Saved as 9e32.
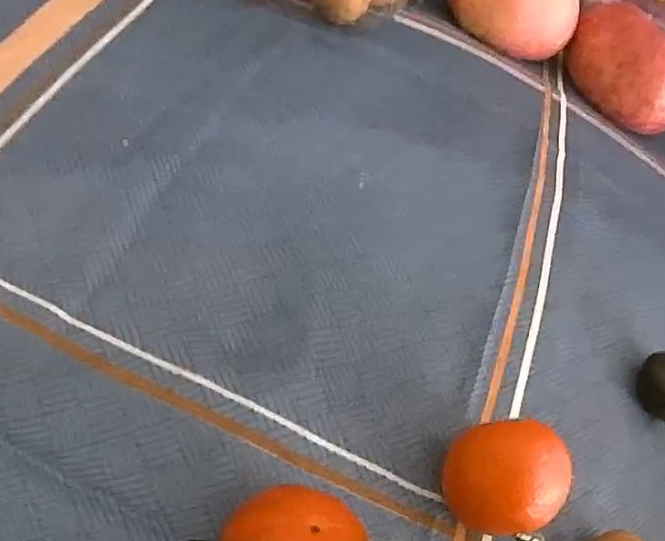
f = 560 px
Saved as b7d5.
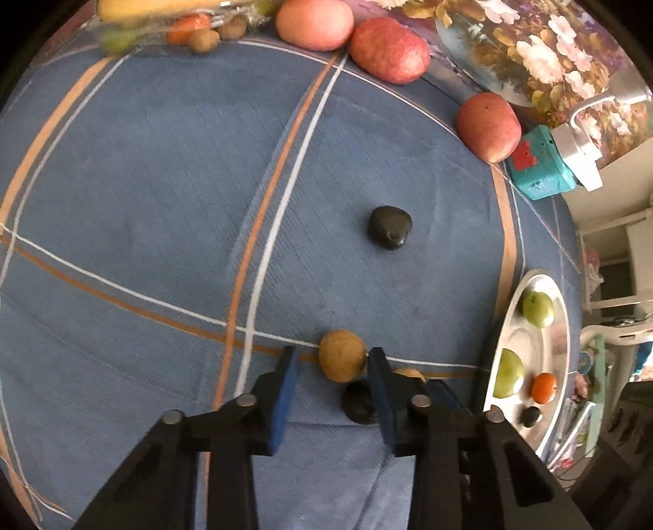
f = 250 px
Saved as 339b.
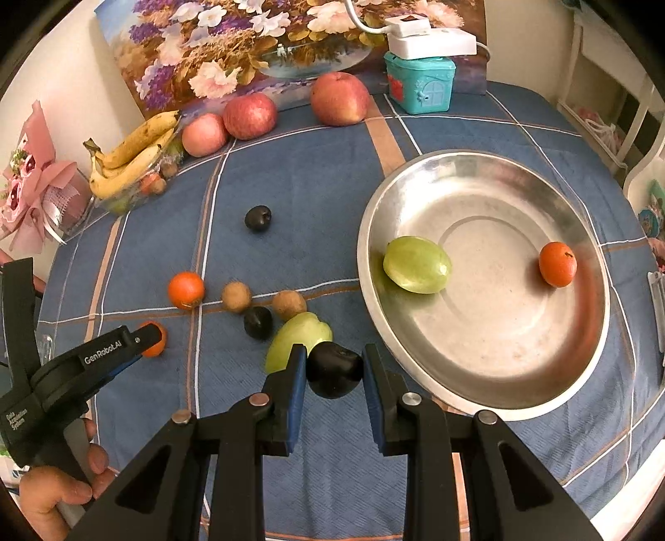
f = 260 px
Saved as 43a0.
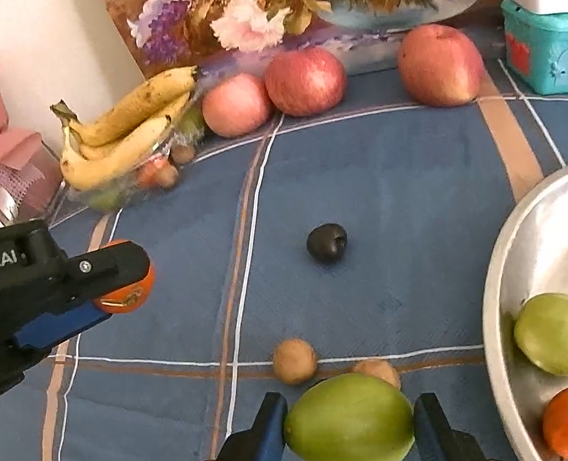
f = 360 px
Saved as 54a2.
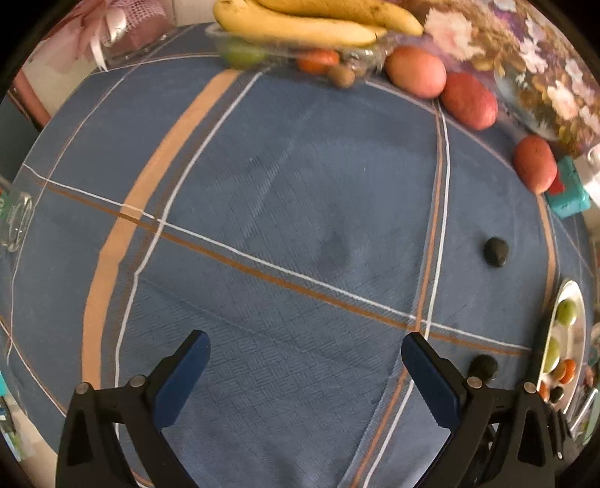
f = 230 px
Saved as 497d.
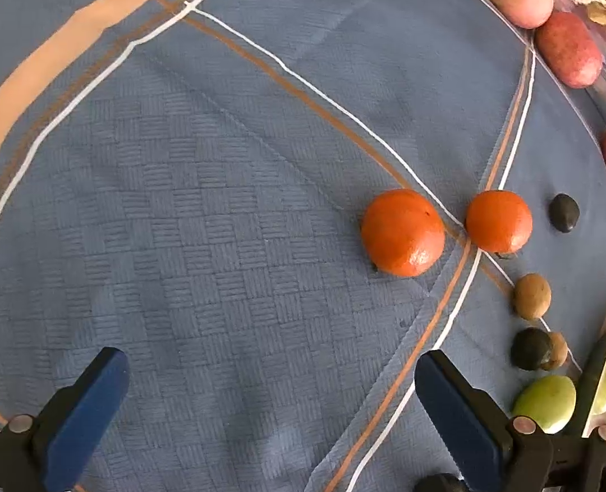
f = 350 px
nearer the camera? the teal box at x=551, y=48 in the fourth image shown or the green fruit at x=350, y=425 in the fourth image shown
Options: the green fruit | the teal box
the green fruit
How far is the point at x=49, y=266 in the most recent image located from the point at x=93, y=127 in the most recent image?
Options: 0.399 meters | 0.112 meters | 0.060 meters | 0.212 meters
0.060 meters
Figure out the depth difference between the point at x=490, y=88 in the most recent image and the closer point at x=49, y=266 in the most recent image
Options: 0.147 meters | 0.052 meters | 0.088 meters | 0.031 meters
0.088 meters
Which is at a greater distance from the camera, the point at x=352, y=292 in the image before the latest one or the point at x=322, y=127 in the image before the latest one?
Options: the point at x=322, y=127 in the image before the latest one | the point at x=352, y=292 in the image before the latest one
the point at x=322, y=127 in the image before the latest one
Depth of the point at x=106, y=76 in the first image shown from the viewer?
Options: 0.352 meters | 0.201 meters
0.201 meters
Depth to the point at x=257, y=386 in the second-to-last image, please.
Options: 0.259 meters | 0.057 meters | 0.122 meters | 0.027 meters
0.122 meters
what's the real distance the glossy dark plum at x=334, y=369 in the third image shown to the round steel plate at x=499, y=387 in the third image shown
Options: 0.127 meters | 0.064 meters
0.127 meters
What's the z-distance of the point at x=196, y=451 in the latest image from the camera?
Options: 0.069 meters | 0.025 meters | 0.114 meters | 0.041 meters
0.114 meters
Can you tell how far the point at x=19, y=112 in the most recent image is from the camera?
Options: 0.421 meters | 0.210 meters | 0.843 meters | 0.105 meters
0.105 meters
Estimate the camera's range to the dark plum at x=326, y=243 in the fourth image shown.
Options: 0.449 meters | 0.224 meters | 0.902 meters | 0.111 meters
0.224 meters
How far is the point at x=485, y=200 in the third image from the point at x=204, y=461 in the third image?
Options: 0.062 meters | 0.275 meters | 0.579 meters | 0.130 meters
0.275 meters
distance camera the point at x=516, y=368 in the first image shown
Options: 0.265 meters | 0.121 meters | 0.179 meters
0.179 meters
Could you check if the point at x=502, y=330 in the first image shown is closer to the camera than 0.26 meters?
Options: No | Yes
Yes
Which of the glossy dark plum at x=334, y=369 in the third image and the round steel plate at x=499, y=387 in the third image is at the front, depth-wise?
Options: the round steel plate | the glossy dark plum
the glossy dark plum
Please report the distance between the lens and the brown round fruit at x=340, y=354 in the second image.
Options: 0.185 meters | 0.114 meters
0.114 meters
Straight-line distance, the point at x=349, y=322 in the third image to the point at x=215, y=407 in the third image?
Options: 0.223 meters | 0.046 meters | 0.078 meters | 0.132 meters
0.132 meters
